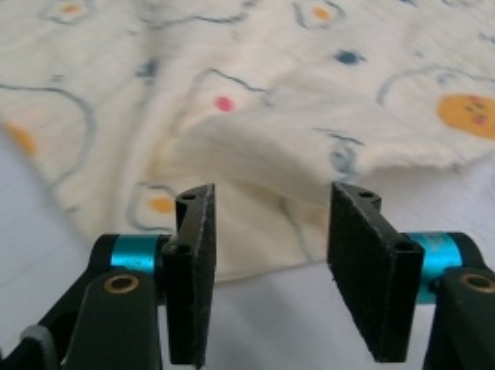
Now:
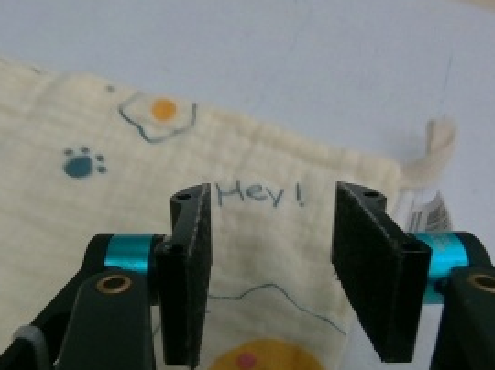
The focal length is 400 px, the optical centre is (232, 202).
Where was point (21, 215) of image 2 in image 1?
[391, 1]
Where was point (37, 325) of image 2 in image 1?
on the gripper
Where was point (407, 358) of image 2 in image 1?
on the gripper
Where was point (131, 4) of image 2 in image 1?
out of view
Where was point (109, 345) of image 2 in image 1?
on the gripper
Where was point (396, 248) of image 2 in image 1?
on the gripper
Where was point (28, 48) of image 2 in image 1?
out of view
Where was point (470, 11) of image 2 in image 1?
out of view
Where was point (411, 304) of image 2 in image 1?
on the gripper
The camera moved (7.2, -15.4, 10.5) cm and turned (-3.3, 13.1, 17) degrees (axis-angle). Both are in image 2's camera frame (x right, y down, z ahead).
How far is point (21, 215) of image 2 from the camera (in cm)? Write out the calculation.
In image 1: (391, 1)
Lens distortion: small
Corrected for the turn = (391, 1) rotated by (3.3, -13.1, -17) degrees = (230, -43)
Disparity in y = -43 − 215 = -258 px
Pixels from centre = -43 − 202 = -245 px
Depth = (focal length × move down − pixels from centre × move ahead) ÷ disparity = (400 × (-15.4) − (-245) × 10.5) ÷ (-258) = (-6160 − (-2572.5)) ÷ (-258) = -3587.5 ÷ (-258) = 13.9 cm
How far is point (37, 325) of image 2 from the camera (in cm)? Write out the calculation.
In image 1: it moves with the camera, so can't triangulate
Estimated depth ≈ 6.5 cm
